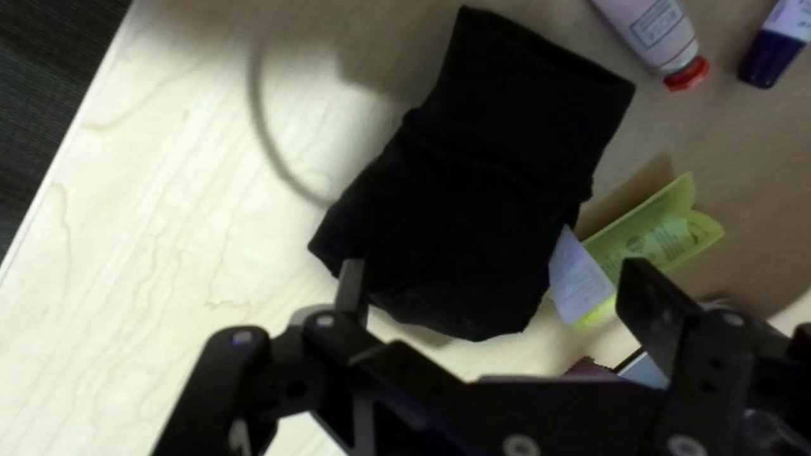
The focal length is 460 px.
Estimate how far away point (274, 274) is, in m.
0.230
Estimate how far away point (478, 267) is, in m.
0.191
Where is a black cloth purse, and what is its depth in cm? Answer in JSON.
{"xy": [475, 190], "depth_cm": 17.7}
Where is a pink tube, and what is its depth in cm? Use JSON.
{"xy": [653, 32], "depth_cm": 17.6}
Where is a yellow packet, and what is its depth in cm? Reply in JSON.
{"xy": [658, 234], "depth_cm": 23.6}
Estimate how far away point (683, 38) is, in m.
0.177
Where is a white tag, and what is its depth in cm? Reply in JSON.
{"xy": [578, 275], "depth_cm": 18.3}
